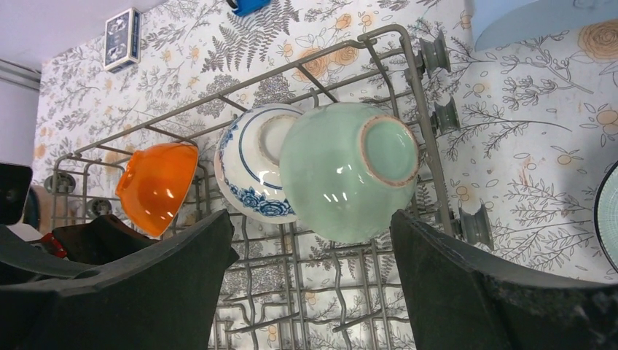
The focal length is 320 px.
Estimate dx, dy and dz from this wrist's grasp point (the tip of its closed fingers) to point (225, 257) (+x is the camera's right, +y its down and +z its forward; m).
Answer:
(-0.037, 0.016, -0.012)

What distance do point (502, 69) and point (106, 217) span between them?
361 millimetres

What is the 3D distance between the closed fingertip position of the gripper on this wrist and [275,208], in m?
0.126

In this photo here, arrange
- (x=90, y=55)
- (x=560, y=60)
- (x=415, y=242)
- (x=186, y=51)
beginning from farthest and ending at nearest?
(x=90, y=55) → (x=186, y=51) → (x=560, y=60) → (x=415, y=242)

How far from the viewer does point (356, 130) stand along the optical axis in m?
0.214

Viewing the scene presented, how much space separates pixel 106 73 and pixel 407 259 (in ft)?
1.992

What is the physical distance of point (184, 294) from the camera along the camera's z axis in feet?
0.315

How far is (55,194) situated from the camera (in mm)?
390

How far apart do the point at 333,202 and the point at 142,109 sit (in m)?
0.396

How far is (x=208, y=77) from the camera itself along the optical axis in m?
0.428

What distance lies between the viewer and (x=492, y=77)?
0.277 m

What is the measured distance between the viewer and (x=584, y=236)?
9.26 inches

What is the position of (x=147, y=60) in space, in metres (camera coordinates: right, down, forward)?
(-0.258, -0.185, 0.491)

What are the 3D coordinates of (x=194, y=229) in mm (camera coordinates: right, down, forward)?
(-43, 19, 115)

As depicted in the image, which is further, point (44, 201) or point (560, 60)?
point (44, 201)

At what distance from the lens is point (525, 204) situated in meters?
0.254

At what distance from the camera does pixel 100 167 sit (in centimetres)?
50.5

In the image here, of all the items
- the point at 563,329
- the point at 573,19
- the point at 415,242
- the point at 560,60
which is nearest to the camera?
the point at 563,329

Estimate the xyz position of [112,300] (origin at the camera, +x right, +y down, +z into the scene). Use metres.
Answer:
(-0.040, 0.024, 0.062)

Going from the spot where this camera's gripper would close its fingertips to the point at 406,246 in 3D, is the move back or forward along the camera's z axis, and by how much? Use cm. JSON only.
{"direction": "back", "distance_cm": 2.4}

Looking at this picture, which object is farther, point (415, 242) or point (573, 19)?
point (573, 19)

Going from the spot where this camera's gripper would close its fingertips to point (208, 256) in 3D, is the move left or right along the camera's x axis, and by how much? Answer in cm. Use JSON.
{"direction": "left", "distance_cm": 3.8}

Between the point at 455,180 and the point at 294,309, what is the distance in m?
0.205

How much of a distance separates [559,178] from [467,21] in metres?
0.162

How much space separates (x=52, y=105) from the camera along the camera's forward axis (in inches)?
23.57

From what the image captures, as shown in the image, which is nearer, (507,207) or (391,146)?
(391,146)
